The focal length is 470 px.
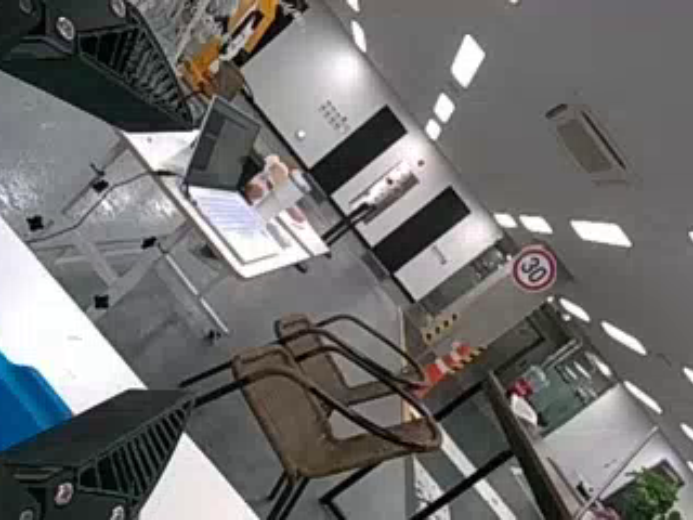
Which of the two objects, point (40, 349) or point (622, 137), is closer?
point (40, 349)

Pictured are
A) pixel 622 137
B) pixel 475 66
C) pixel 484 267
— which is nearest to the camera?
pixel 622 137

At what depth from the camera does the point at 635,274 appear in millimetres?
5062

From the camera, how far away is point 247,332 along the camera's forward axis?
2.745m

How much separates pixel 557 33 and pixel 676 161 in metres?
1.221

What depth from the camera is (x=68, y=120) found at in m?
2.669

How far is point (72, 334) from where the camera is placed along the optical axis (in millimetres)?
453

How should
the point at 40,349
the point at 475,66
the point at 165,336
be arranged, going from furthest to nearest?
1. the point at 475,66
2. the point at 165,336
3. the point at 40,349

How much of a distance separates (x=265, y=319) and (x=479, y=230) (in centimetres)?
713.5

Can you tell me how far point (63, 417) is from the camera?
29.0cm

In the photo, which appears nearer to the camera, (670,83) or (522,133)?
(670,83)

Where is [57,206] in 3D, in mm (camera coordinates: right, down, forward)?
(-754, -139, 1250)

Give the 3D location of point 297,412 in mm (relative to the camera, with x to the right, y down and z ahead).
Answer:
(-158, 503, 1554)

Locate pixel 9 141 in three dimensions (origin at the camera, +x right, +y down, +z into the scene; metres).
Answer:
(-1.457, -0.512, 2.078)

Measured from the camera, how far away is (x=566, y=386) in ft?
32.598

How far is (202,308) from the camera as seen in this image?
228.9 centimetres

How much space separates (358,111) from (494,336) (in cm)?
458.1

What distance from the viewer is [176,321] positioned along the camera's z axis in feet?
7.129

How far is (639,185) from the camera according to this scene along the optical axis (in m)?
3.735

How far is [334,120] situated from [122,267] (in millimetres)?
6669

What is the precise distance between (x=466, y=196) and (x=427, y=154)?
46.49 inches

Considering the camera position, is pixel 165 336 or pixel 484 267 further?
pixel 484 267

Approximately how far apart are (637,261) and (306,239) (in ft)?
14.090
